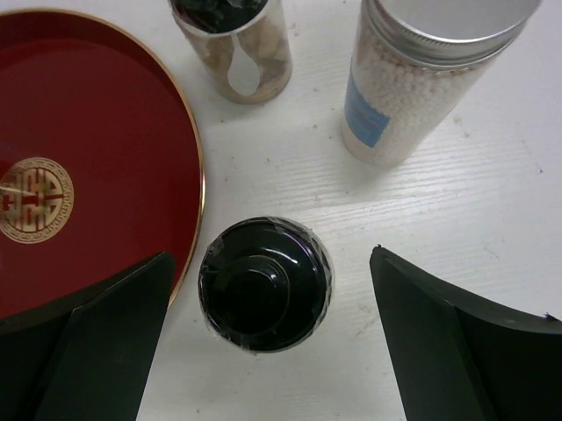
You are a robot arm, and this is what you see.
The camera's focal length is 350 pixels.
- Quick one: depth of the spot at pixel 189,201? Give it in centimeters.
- Its depth is about 25.9 cm.
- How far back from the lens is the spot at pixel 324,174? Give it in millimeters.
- I'd say 257 mm.
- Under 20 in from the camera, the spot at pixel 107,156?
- Yes
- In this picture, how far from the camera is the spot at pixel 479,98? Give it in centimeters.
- Close to 25.3 cm.
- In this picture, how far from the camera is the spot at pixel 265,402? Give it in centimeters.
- Estimated at 24.0 cm.
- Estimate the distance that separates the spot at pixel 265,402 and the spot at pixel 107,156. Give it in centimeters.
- Just about 22.1 cm.
